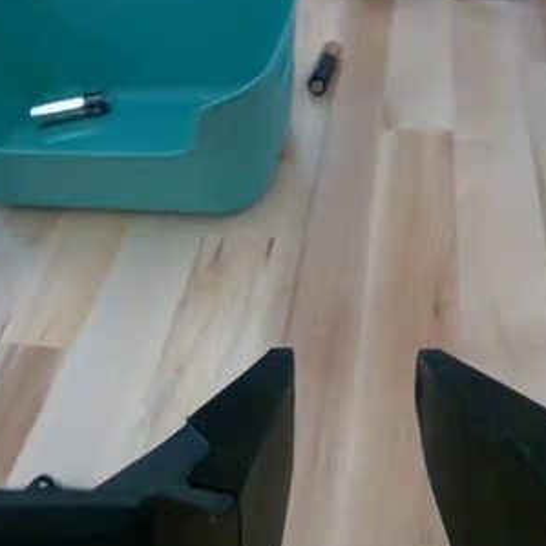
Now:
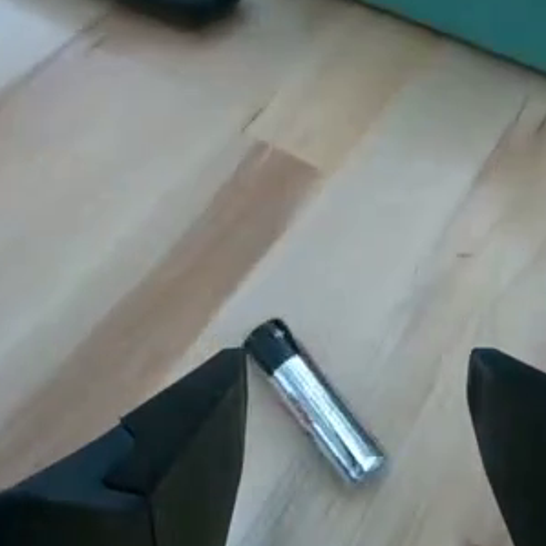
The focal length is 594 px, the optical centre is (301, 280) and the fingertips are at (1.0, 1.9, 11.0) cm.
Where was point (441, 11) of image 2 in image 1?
[121, 200]
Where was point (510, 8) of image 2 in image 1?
[161, 185]
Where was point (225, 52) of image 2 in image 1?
out of view
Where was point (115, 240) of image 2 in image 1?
out of view
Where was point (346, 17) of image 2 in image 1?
[61, 222]
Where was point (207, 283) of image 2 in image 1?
out of view
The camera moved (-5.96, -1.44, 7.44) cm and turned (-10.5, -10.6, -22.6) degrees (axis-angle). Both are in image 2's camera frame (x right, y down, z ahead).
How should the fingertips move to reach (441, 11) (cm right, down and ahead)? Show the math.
In image 1: (121, 200)
Lens distortion: small
With the camera's turn undone = (121, 200) rotated by (10.5, 10.6, 22.6) degrees = (294, 48)
Parallax in x = 294 - 441 = -147 px
Pixels from centre = 294 - 301 = -7 px
Depth = (focal length * move right - pixels from centre * move ahead) / parallax = (594 * (-5.96) - (-7) * 7.44) / (-147) = (-3540.24 - (-52.08)) / (-147) = -3488.16 / (-147) = 23.7 cm
Right of the camera = (x - centre x) * depth / focal length = (441 - 301) * 23.7 / 594 = 5.6 cm
Down from the camera = (y - centre y) * depth / focal length = (11 - 280) * 23.7 / 594 = -10.7 cm
From the fingertips = (right, down, depth) - fingertips = (5.6, -10.7, 23.7) - (1.0, 1.9, 11.0) = (4.6, -12.6, 12.7) cm
Between the fingers? no
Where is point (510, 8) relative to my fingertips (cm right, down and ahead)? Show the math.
In image 1: (161, 185)
Lens distortion: small
With the camera's turn undone = (161, 185) rotated by (10.5, 10.6, 22.6) degrees = (337, 47)
Parallax in x = 337 - 510 = -173 px
Pixels from centre = 337 - 301 = 36 px
Depth = (focal length * move right - pixels from centre * move ahead) / parallax = (594 * (-5.96) - 36 * 7.44) / (-173) = (-3540.24 - 267.84) / (-173) = -3808.08 / (-173) = 22.0 cm
Right of the camera = (x - centre x) * depth / focal length = (510 - 301) * 22.0 / 594 = 7.7 cm
Down from the camera = (y - centre y) * depth / focal length = (8 - 280) * 22.0 / 594 = -10.1 cm
From the fingertips = (right, down, depth) - fingertips = (7.7, -10.1, 22.0) - (1.0, 1.9, 11.0) = (6.7, -12.0, 11.0) cm
Between the fingers? no
